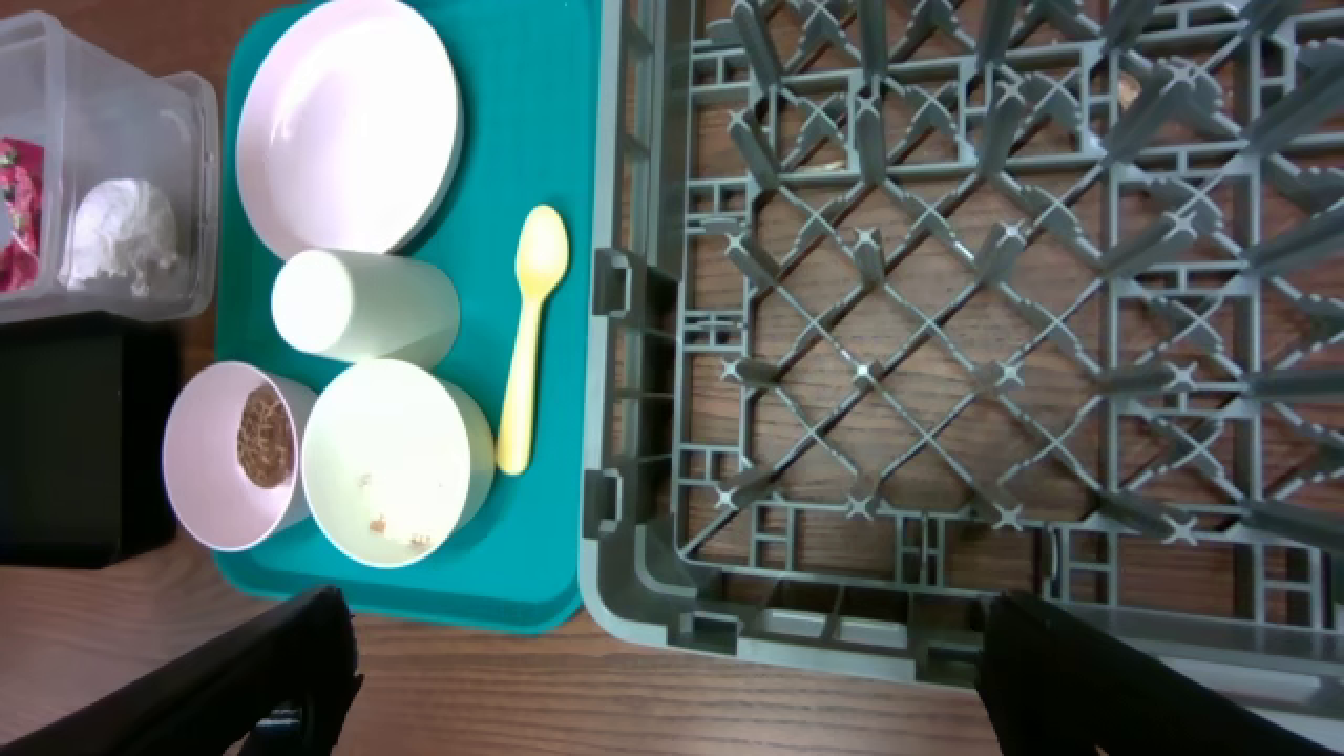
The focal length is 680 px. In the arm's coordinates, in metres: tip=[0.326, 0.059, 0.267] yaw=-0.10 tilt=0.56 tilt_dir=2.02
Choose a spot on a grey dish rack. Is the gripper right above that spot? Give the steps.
Grey dish rack: pixel (1183, 93)
Spot straight below the gripper: (830, 466)
Offset right in the image ≈ 0.129 m
Offset up in the image ≈ 0.144 m
Image right, in the arm's axes = (cos(yaw), sin(yaw)) = (cos(-0.10), sin(-0.10)) = (0.995, -0.100)
Image up, in the arm's axes = (-sin(yaw), cos(yaw)) = (0.100, 0.995)
Move = offset right · image right + offset up · image up = 0.129 · (0.995, -0.100) + 0.144 · (0.100, 0.995) = (0.143, 0.130) m
Goal = tip + move = (0.326, 0.059) + (0.143, 0.130) = (0.469, 0.189) m
Distance to move = √(0.143² + 0.130²) = 0.193 m
Lined up (within 0.02 m)? 0.193 ≥ 0.02, so no
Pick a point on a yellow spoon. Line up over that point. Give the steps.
Yellow spoon: pixel (542, 244)
Spot straight below the gripper: (830, 466)
Offset right in the image ≈ -0.166 m
Offset up in the image ≈ 0.125 m
Image right, in the arm's axes = (cos(yaw), sin(yaw)) = (cos(-0.10), sin(-0.10)) = (0.995, -0.100)
Image up, in the arm's axes = (-sin(yaw), cos(yaw)) = (0.100, 0.995)
Move = offset right · image right + offset up · image up = -0.166 · (0.995, -0.100) + 0.125 · (0.100, 0.995) = (-0.153, 0.141) m
Goal = tip + move = (0.326, 0.059) + (-0.153, 0.141) = (0.173, 0.200) m
Distance to move = √((-0.153)² + 0.141²) = 0.208 m
Lined up already (within 0.02 m)? 0.208 ≥ 0.02, so no
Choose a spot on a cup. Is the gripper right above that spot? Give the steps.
Cup: pixel (362, 305)
Spot straight below the gripper: (830, 466)
Offset right in the image ≈ -0.241 m
Offset up in the image ≈ 0.082 m
Image right, in the arm's axes = (cos(yaw), sin(yaw)) = (cos(-0.10), sin(-0.10)) = (0.995, -0.100)
Image up, in the arm's axes = (-sin(yaw), cos(yaw)) = (0.100, 0.995)
Move = offset right · image right + offset up · image up = -0.241 · (0.995, -0.100) + 0.082 · (0.100, 0.995) = (-0.232, 0.106) m
Goal = tip + move = (0.326, 0.059) + (-0.232, 0.106) = (0.094, 0.165) m
Distance to move = √((-0.232)² + 0.106²) = 0.255 m
Lined up (within 0.02 m)? 0.255 ≥ 0.02, so no
